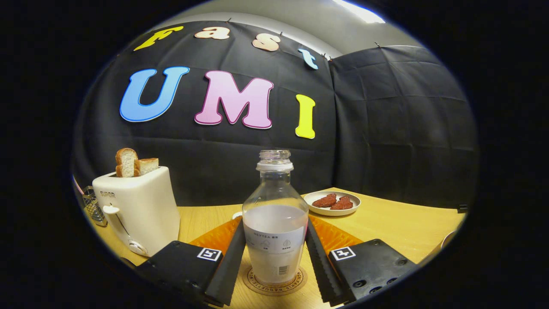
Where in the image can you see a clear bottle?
(275, 223)

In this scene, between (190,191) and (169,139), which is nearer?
(169,139)

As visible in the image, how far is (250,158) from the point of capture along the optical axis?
1.891 feet

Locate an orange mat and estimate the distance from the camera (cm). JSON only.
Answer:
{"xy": [332, 236], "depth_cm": 9.1}

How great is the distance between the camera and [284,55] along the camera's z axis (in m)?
0.680

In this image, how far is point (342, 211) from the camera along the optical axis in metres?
0.345

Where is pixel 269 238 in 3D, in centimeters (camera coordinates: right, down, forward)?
(-0.8, 6.8, 9.1)

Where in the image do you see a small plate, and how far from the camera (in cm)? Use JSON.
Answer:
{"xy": [332, 204], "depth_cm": 43.5}

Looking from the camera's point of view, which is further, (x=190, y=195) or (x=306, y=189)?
(x=306, y=189)

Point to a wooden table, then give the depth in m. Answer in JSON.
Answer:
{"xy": [386, 223], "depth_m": 0.259}

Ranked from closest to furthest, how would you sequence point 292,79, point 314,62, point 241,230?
point 241,230
point 292,79
point 314,62

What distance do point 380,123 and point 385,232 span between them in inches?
35.69

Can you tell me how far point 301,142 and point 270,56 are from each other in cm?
64.3

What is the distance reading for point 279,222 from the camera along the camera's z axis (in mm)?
94

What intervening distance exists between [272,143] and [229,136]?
0.206 meters

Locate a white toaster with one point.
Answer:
(139, 210)

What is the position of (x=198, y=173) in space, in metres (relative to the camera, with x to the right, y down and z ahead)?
(-0.294, 0.054, 0.449)

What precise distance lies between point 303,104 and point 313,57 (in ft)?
2.178

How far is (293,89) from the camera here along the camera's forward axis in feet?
2.368

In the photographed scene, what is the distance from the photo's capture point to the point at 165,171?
0.213 metres

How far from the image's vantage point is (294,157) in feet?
2.407

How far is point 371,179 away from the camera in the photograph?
0.856 m

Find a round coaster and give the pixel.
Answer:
(276, 290)
